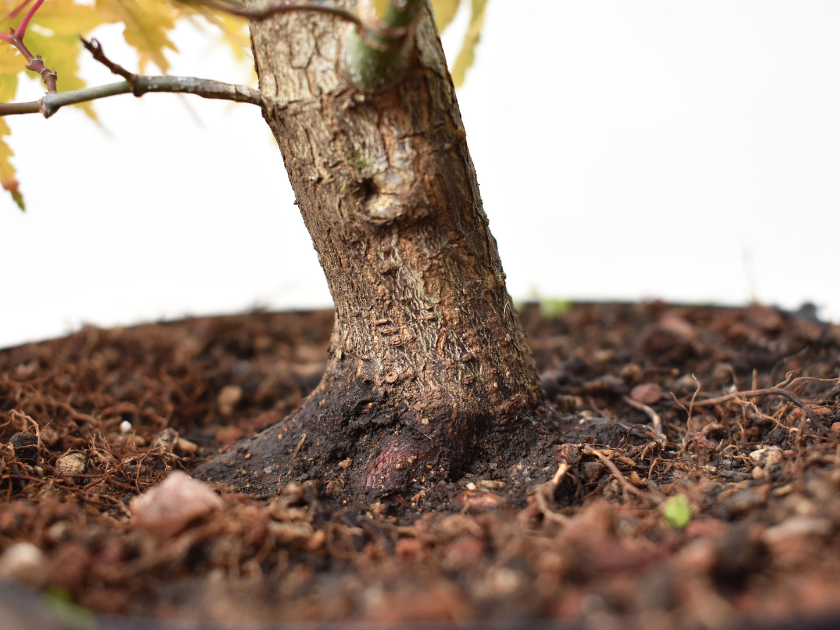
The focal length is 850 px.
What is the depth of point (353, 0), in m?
0.102
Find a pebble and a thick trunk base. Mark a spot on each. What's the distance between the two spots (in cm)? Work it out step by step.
Pebble: at (174, 504), depth ≈ 9.6 cm
Thick trunk base: at (370, 445), depth ≈ 12.0 cm
Offset across the image ≈ 2.1 cm
Depth offset = 12.0 - 9.6 = 2.4 cm
Straight-line distance = sqrt(offset across the image^2 + depth offset^2) = sqrt(2.1^2 + 2.4^2) = 3.2 cm
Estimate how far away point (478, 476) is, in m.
0.118
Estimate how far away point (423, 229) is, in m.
0.111
